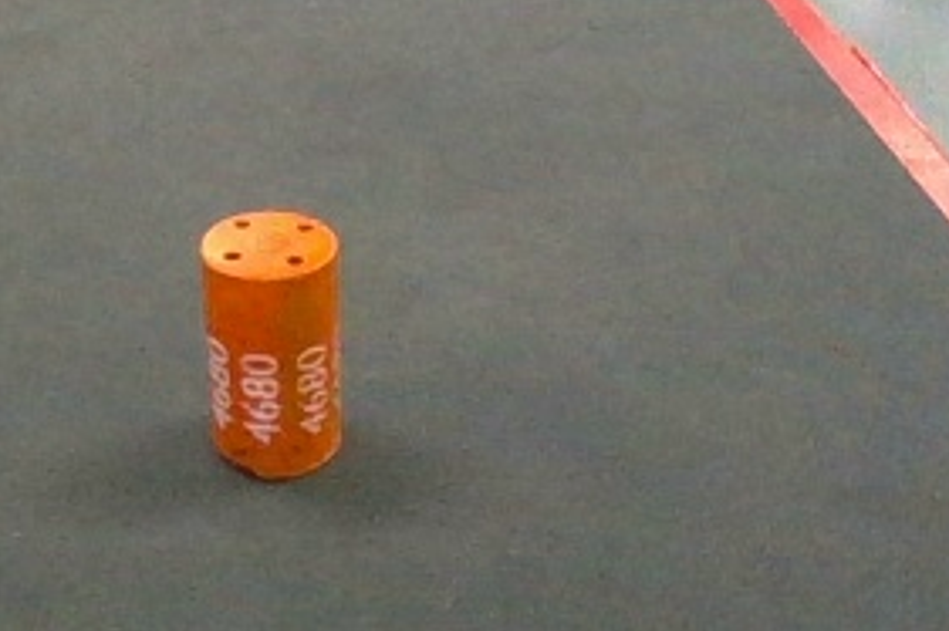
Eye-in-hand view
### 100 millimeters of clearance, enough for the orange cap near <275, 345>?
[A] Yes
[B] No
[A] Yes

